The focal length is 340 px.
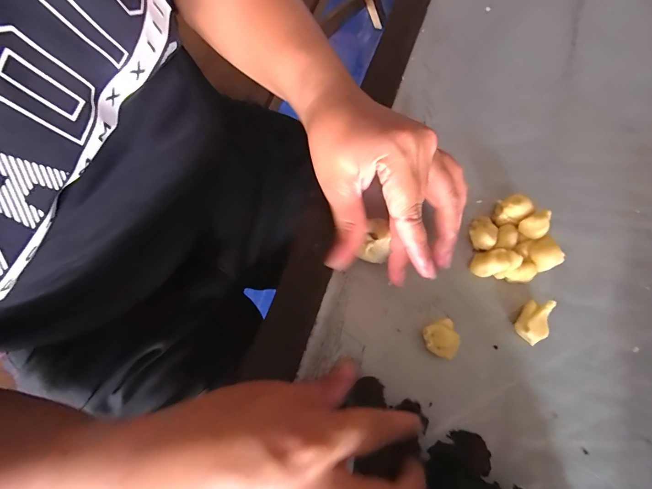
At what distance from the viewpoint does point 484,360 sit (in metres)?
0.257

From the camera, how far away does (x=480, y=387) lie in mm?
251

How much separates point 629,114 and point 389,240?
28.4 centimetres

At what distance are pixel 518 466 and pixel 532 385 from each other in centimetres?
5.6

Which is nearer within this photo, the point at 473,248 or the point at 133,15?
the point at 133,15

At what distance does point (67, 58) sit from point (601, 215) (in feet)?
1.316

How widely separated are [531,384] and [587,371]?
4.2 centimetres

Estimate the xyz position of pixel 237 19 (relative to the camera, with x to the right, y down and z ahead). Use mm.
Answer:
(-74, -187, 282)

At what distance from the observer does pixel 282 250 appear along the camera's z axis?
42.6cm

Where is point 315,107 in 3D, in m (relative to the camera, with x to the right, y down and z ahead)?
(-0.007, -0.099, 0.245)

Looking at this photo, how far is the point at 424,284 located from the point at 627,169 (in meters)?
0.219

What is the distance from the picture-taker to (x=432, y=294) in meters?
0.273

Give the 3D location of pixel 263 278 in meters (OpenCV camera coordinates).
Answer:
(-0.078, 0.042, 0.424)

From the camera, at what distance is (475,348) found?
259mm

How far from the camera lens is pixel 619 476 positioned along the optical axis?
9.14 inches

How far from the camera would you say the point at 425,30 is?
0.356 metres

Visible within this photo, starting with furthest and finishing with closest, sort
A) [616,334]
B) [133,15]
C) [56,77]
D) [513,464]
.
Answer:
1. [616,334]
2. [513,464]
3. [133,15]
4. [56,77]

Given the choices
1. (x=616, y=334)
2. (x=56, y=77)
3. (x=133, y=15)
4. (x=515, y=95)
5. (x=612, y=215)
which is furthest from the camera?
(x=515, y=95)

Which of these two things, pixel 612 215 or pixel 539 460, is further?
pixel 612 215

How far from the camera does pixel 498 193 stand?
0.298 metres

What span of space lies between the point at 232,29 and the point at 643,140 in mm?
385

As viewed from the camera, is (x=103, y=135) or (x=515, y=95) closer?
(x=103, y=135)

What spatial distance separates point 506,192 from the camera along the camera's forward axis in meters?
0.298
